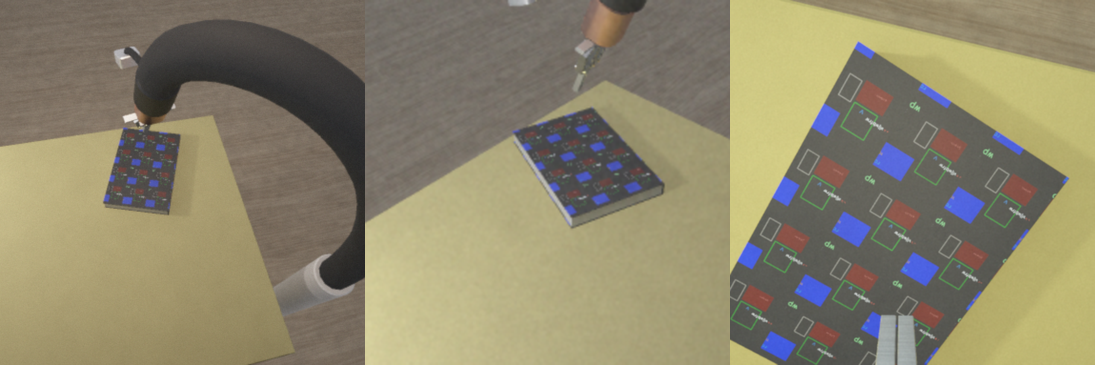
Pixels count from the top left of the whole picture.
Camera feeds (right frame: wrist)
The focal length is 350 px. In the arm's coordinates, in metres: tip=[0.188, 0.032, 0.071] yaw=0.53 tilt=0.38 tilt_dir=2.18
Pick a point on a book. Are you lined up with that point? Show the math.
Book: pixel (881, 224)
Spot straight below the gripper: (904, 223)
Offset right in the picture ≈ -0.016 m
Offset up in the picture ≈ -0.001 m
Picture right, in the arm's axes = (cos(yaw), sin(yaw)) = (cos(0.53), sin(0.53)) = (0.863, 0.506)
Picture up, in the arm's axes = (-sin(yaw), cos(yaw)) = (-0.506, 0.863)
Move = offset right * picture right + offset up * picture up = -0.016 * (0.863, 0.506) + (-0.001) * (-0.506, 0.863) = (-0.013, -0.009) m
Target = tip + move = (0.188, 0.032) + (-0.013, -0.009) = (0.175, 0.023) m
Distance to move = sqrt((-0.013)^2 + (-0.009)^2) = 0.016 m
Lined up (within 0.02 m)? 0.016 < 0.02, so yes
